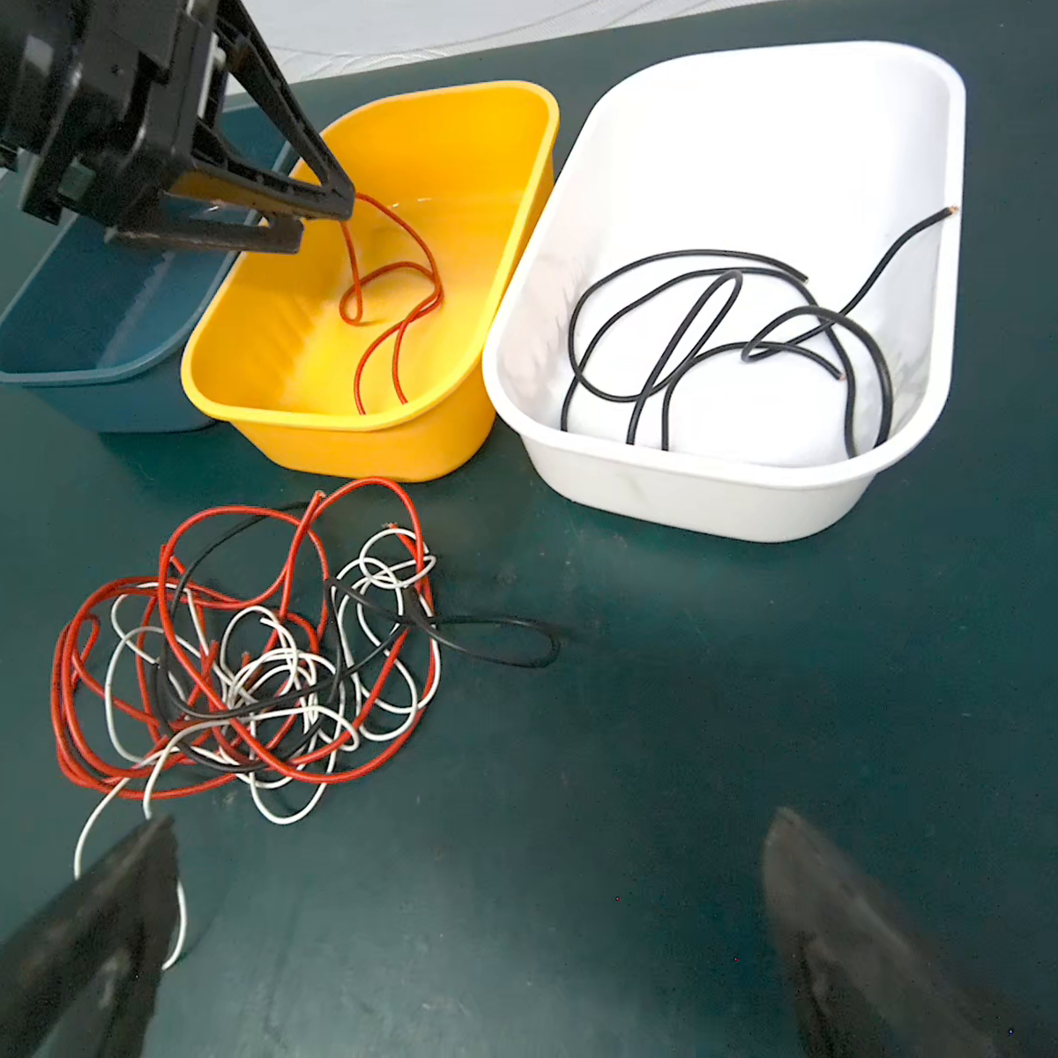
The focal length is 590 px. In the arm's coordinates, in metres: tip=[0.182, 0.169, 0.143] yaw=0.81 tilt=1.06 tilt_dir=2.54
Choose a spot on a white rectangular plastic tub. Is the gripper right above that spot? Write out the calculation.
White rectangular plastic tub: at (786, 152)
Where the gripper would land: (565, 893)
Gap right in the image ≈ 0.157 m
Gap up in the image ≈ 0.334 m
Image right, in the arm's axes = (cos(yaw), sin(yaw)) = (cos(0.81), sin(0.81)) = (0.689, 0.724)
Image up, in the arm's axes = (-sin(yaw), cos(yaw)) = (-0.724, 0.689)
Move = gap right × image right + gap up × image up = 0.157 × (0.689, 0.724) + 0.334 × (-0.724, 0.689) = (-0.134, 0.344) m
New position = tip + move = (0.182, 0.169) + (-0.134, 0.344) = (0.048, 0.513) m
Distance to move = √((-0.134)² + 0.344²) = 0.369 m
Lined up (within 0.02 m)? 0.369 ≥ 0.02, so no
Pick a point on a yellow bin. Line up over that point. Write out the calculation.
Yellow bin: at (451, 152)
Where the gripper would land: (565, 893)
Gap right in the image ≈ -0.035 m
Gap up in the image ≈ 0.404 m
Image right, in the arm's axes = (cos(yaw), sin(yaw)) = (cos(0.81), sin(0.81)) = (0.689, 0.724)
Image up, in the arm's axes = (-sin(yaw), cos(yaw)) = (-0.724, 0.689)
Move = gap right × image right + gap up × image up = -0.035 × (0.689, 0.724) + 0.404 × (-0.724, 0.689) = (-0.317, 0.253) m
New position = tip + move = (0.182, 0.169) + (-0.317, 0.253) = (-0.135, 0.422) m
Distance to move = √((-0.317)² + 0.253²) = 0.406 m
Lined up before moving (within 0.02 m)? 0.406 ≥ 0.02, so no
